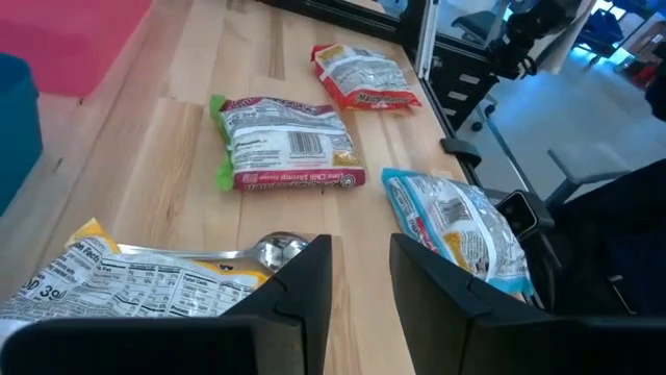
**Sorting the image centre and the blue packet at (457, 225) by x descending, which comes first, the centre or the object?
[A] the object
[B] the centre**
A

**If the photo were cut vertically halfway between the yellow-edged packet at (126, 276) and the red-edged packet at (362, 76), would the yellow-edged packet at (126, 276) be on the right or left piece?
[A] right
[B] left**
B

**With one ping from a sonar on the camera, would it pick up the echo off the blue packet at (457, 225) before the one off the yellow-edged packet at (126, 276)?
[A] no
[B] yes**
A

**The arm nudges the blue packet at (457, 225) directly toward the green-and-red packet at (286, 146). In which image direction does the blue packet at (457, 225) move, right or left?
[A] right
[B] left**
B

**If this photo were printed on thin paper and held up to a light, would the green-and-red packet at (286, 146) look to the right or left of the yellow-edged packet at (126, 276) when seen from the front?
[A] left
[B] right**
B

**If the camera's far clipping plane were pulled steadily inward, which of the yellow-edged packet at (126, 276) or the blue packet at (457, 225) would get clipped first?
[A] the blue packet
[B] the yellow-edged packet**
A

